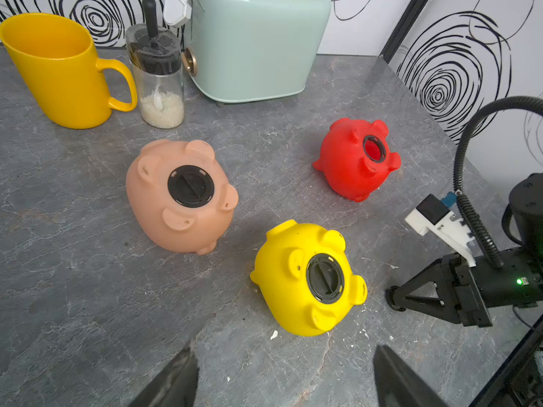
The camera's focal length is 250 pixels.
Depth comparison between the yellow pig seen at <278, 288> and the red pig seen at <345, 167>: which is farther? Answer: The red pig is farther.
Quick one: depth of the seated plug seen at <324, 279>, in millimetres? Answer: 247 mm.
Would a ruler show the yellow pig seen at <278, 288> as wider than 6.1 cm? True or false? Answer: True.
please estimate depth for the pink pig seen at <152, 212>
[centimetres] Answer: It's about 23.1 cm away.
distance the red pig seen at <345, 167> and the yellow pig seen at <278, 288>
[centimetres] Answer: Just about 20.7 cm.
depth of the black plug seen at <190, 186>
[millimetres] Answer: Depth: 246 mm.
